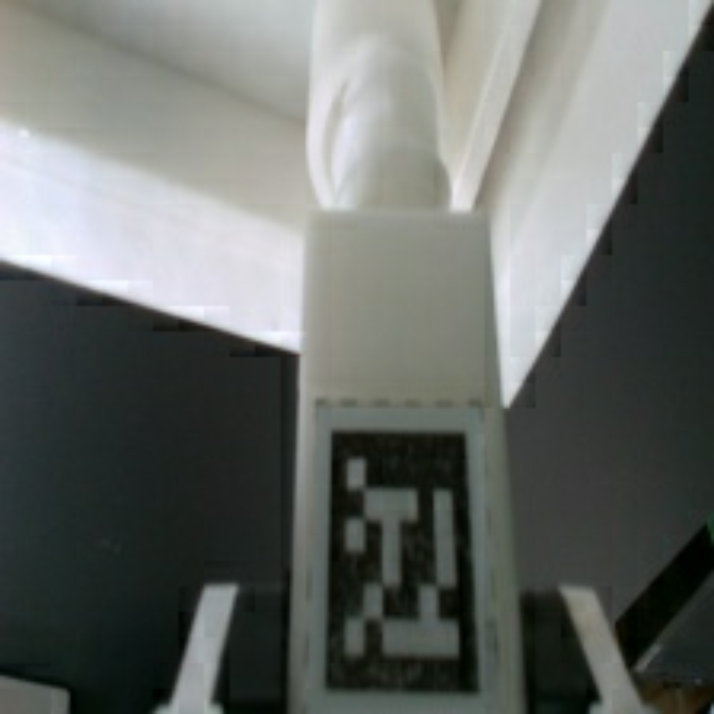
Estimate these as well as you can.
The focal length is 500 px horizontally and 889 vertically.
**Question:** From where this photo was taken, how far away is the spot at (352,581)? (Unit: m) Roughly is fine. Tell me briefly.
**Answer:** 0.06 m, roughly.

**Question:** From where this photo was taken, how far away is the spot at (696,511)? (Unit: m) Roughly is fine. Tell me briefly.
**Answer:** 0.24 m, roughly.

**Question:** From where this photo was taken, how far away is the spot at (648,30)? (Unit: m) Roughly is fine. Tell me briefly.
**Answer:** 0.10 m, roughly.

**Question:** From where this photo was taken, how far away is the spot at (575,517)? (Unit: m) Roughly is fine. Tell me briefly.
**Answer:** 0.24 m, roughly.

